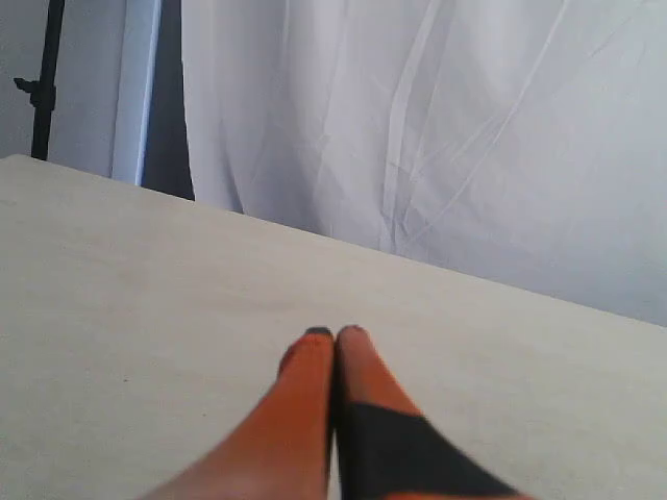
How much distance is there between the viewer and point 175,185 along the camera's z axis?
110.1 cm

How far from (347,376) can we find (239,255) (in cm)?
50.8

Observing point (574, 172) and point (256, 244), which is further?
point (574, 172)

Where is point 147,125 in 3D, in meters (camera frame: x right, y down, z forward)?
(-0.384, -0.212, 1.074)

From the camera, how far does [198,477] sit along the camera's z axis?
62 millimetres

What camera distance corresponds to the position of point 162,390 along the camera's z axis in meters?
0.378

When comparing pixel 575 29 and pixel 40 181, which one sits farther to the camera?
pixel 575 29

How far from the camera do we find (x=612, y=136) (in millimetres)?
776

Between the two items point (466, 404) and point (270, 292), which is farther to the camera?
point (270, 292)

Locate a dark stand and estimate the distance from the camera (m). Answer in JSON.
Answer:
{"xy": [45, 83], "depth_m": 0.921}

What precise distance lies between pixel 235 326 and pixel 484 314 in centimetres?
30.8

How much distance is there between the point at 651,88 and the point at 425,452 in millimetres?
841

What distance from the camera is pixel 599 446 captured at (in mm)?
450

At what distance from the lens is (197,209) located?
67.1 cm

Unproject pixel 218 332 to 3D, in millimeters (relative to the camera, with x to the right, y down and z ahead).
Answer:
(-100, 93, 453)

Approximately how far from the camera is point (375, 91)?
0.788 m

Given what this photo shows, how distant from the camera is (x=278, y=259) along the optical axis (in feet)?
1.989
